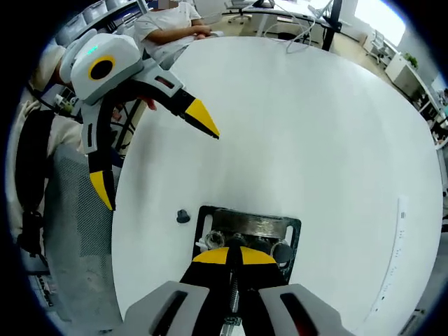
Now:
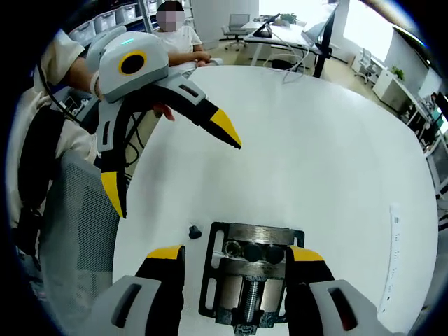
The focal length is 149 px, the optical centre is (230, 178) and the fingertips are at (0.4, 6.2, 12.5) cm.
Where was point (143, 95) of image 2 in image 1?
[122, 90]
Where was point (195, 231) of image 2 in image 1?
[183, 216]
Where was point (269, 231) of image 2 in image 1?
[257, 221]
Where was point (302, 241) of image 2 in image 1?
[297, 231]
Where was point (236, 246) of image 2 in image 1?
[220, 237]
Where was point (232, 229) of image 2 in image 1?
[217, 218]
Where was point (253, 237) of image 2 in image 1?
[239, 227]
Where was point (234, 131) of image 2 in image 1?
[211, 122]
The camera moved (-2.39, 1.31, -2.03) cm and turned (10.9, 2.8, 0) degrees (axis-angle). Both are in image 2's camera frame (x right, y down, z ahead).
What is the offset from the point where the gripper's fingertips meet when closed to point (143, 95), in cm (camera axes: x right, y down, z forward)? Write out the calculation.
Same point in image 1: (122, 90)
Lens distortion: too large to triangulate
Estimated depth ≈ 13.7 cm
Right of the camera ≈ -10.7 cm
Down from the camera ≈ -10.1 cm
Offset = (right, down, depth) − fingertips = (-10.7, -10.1, 13.7) − (0.4, 6.2, 12.5) = (-11.1, -16.3, 1.2) cm
Between the fingers? no
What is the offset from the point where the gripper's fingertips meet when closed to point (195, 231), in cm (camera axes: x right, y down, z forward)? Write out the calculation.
Same point in image 1: (183, 216)
Lens distortion: small
With the camera's turn undone = (183, 216) rotated by (-10.9, -2.8, 0) degrees = (171, 249)
Shift in x = 171 − 195 = -24 px
Pixels from centre = 171 − 230 = -59 px
Depth = (focal length × move right − pixels from centre × move ahead) ÷ shift = (149 × (-2.39) − (-59) × (-2.03)) ÷ (-24) = (-356.11 − 119.77) ÷ (-24) = -475.88 ÷ (-24) = 19.8 cm
Right of the camera ≈ -5.1 cm
Down from the camera ≈ 7.6 cm
Offset = (right, down, depth) − fingertips = (-5.1, 7.6, 19.8) − (0.4, 6.2, 12.5) = (-5.5, 1.4, 7.3) cm
Between the fingers? no
